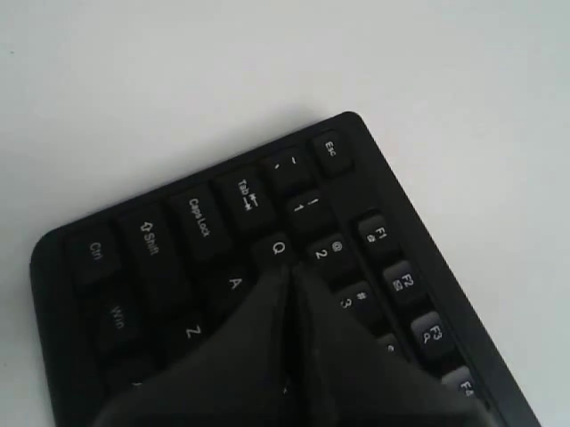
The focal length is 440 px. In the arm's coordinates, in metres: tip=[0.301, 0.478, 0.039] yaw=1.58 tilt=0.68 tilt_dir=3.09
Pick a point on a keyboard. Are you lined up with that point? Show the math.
Keyboard: at (137, 280)
Spot straight below the gripper: (278, 325)
Offset right in the picture ≈ -0.051 m
Offset up in the picture ≈ 0.013 m
Picture right, in the arm's axes = (cos(yaw), sin(yaw)) = (cos(1.58), sin(1.58)) = (-0.009, 1.000)
Picture up, in the arm's axes = (-sin(yaw), cos(yaw)) = (-1.000, -0.009)
Move = offset right · picture right + offset up · picture up = -0.051 · (-0.009, 1.000) + 0.013 · (-1.000, -0.009) = (-0.013, -0.051) m
New position = tip + move = (0.301, 0.478) + (-0.013, -0.051) = (0.288, 0.427) m
Length of the move = √((-0.013)² + (-0.051)²) = 0.053 m
Lined up (within 0.02 m)? 0.053 ≥ 0.02, so no
